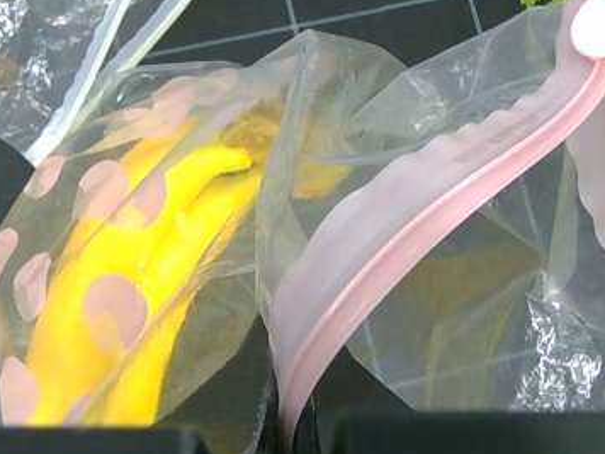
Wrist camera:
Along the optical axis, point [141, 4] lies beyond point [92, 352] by 15.7 centimetres.
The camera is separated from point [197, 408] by 8.8 centimetres.
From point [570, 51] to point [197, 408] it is 9.8 centimetres.
